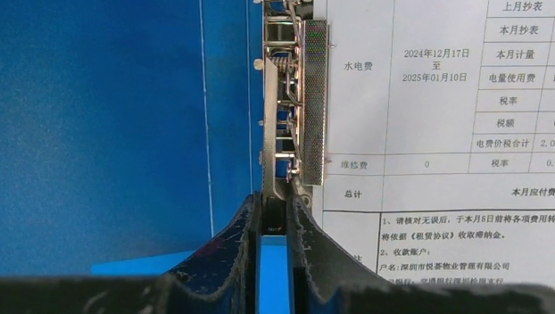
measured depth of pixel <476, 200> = 173 millimetres
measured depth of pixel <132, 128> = 171 millimetres
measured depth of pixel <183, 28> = 158 millimetres
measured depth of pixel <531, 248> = 179 millimetres
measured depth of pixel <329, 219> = 177 millimetres
